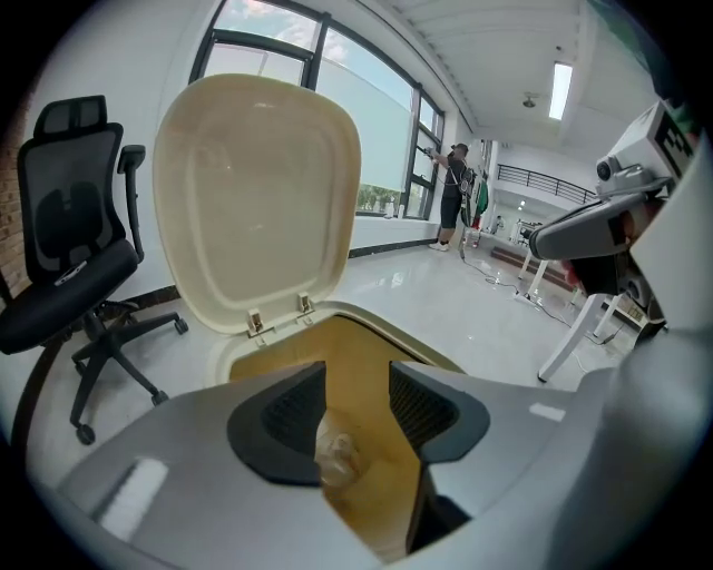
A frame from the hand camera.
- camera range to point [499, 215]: 6.39 meters
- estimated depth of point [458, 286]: 1.31 meters
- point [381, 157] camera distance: 1.72 meters
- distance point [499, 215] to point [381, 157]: 8.42 meters
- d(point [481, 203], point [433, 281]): 3.55 meters
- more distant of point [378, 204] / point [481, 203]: Point [481, 203]
